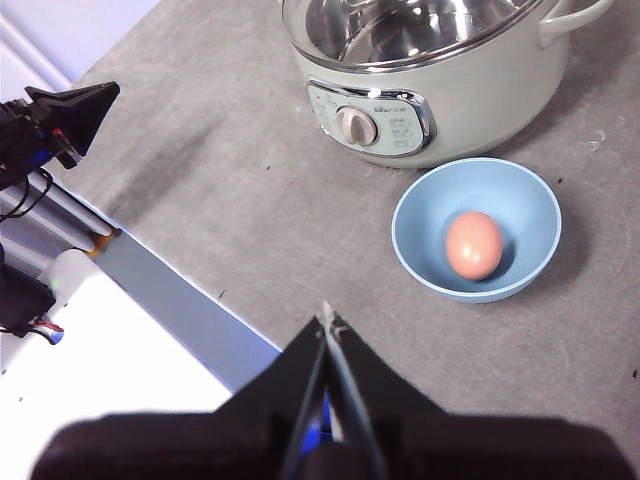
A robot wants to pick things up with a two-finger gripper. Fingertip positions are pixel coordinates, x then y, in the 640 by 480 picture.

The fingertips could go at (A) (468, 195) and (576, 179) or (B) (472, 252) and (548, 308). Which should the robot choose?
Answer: B

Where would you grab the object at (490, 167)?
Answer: [[385, 251], [462, 243]]

